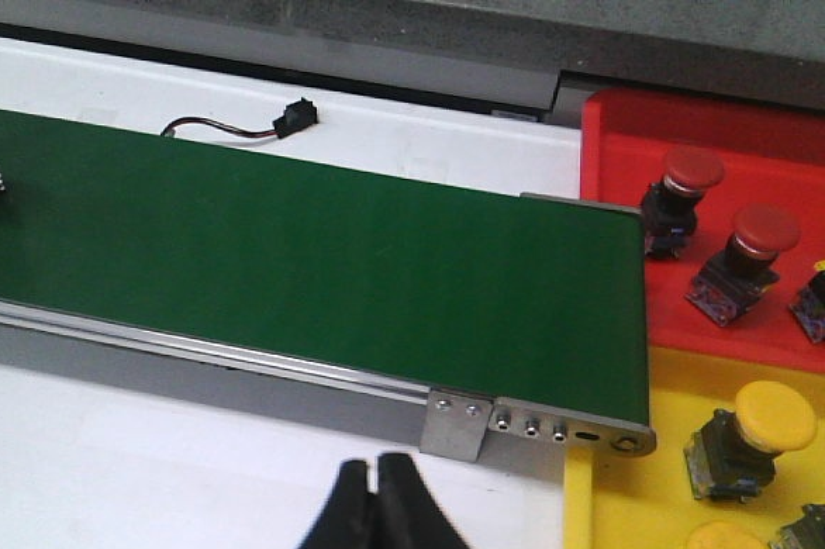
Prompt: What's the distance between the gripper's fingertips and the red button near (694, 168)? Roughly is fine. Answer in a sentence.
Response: The gap from the gripper tips to the red button near (694, 168) is around 41 cm.

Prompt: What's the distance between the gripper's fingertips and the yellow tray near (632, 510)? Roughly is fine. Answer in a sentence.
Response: The gap from the gripper tips to the yellow tray near (632, 510) is around 32 cm.

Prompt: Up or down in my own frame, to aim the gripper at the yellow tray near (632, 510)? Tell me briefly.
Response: Move the gripper down.

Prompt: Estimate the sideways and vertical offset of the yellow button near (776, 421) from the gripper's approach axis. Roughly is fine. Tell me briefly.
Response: Go 19 cm right and 9 cm down.

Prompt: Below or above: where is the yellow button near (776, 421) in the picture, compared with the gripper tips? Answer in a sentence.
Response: In the picture, the yellow button near (776, 421) is above the gripper tips.

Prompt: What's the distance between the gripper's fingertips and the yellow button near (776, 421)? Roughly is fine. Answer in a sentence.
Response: The gap from the gripper tips to the yellow button near (776, 421) is around 29 cm.

